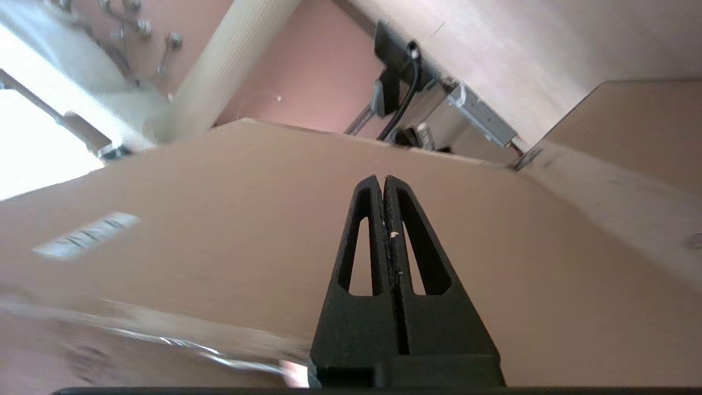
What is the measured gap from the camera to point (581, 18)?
0.944 ft

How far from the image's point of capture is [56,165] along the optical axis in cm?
170.4

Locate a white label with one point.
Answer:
[82,236]

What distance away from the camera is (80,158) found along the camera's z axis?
1697 millimetres
